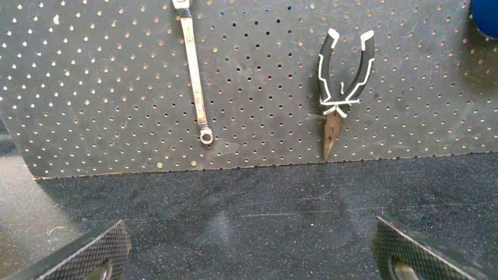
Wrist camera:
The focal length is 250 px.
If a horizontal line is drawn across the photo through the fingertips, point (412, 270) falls below it.
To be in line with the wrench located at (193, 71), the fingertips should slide 3.1 inches left.
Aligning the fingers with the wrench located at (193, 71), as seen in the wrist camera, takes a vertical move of 0.4 inches up.
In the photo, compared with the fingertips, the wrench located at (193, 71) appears higher.
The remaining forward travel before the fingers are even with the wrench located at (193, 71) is 9.7 inches.
